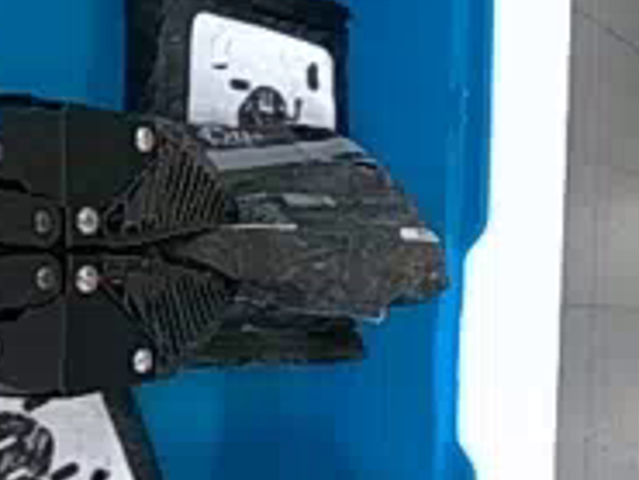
Query: Along the viewing direction, how far away is the white label seen at x=264, y=67?
Result: The depth is 10.8 inches.
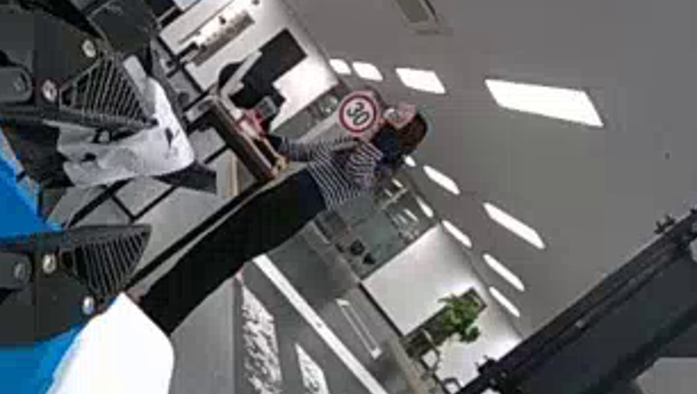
Query: Along the viewing direction, how far away is the point at x=625, y=349?
Result: The depth is 64.1 inches.
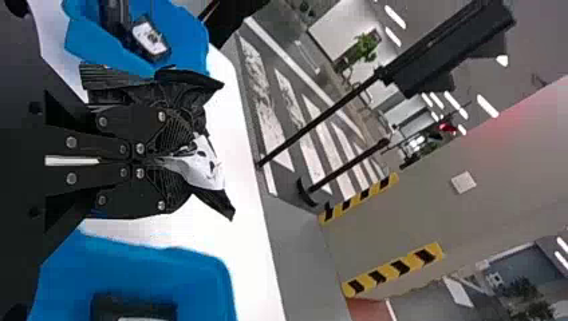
Query: Along the viewing direction, how far away is the counter seen at x=244, y=266?
Result: The depth is 18.3 inches.
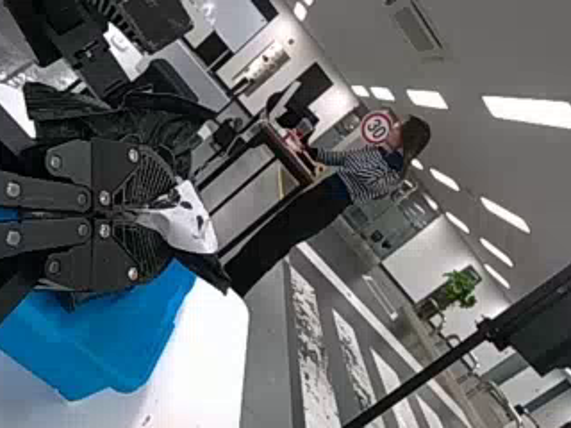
Query: Along the viewing direction, how far away is the point at x=11, y=353?
Result: The depth is 13.9 inches.
